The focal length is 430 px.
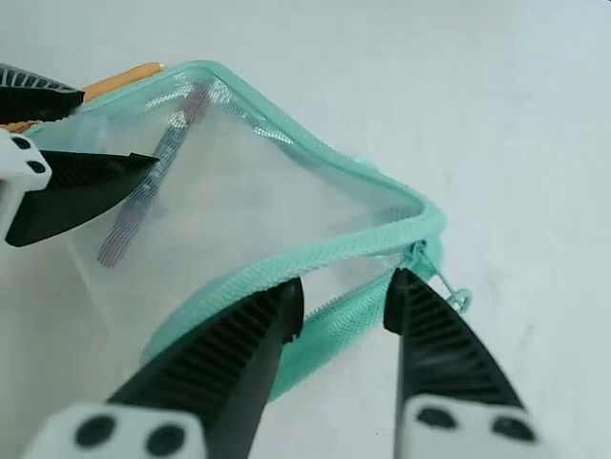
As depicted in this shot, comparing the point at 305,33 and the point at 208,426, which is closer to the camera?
the point at 208,426

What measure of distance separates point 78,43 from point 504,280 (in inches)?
12.92

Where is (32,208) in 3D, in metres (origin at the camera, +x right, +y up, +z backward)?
(-0.091, 0.007, -0.138)

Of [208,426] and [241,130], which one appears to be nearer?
[208,426]

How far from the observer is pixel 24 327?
0.751 ft

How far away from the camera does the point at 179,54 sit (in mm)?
306

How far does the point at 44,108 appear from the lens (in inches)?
5.07

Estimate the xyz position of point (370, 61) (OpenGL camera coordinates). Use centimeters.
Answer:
(4.1, 12.6, -32.4)

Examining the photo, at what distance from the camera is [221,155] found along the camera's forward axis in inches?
10.69

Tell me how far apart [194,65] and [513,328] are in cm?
26.2

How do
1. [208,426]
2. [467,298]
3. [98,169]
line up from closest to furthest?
[208,426] < [98,169] < [467,298]

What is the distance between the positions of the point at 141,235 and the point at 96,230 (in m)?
0.025

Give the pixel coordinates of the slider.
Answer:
(421, 255)

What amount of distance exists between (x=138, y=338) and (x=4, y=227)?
0.369 feet

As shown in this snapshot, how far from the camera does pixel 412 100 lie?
1.035ft

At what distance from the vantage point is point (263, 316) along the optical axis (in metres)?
0.113

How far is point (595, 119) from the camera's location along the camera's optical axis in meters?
0.329

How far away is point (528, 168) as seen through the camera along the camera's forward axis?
305 millimetres
